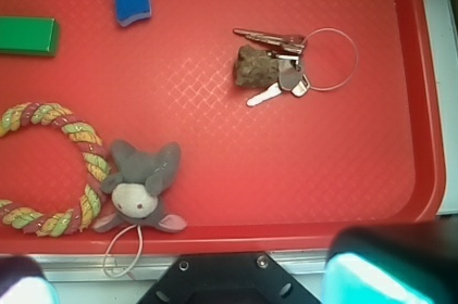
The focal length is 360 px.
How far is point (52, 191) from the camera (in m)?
0.29
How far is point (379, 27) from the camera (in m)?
0.30
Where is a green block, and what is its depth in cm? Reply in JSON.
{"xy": [10, 35], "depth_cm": 29.3}
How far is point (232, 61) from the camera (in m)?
0.30
